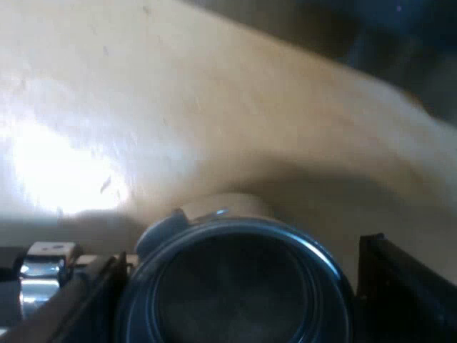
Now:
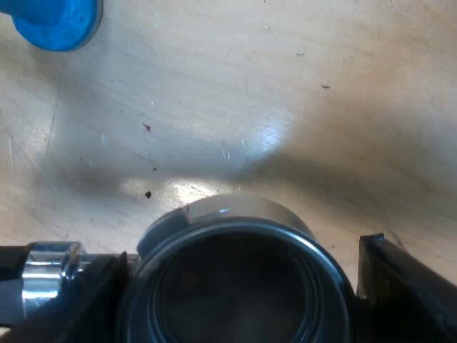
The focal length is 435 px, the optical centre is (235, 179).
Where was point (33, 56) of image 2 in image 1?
out of view
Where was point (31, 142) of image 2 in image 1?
out of view
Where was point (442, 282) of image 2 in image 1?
on the gripper
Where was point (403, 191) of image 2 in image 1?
out of view
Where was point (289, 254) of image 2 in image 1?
moved
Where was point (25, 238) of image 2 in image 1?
out of view
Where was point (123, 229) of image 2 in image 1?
out of view
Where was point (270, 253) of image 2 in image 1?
moved
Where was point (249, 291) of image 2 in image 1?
moved
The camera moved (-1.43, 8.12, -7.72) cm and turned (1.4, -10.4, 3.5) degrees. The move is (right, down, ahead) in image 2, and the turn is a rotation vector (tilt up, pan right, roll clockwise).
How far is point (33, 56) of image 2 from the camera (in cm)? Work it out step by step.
Same point in image 1: out of view, so can't triangulate
Depth ≈ 25.5 cm
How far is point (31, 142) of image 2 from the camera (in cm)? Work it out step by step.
Same point in image 1: out of view, so can't triangulate
Depth ≈ 26.3 cm
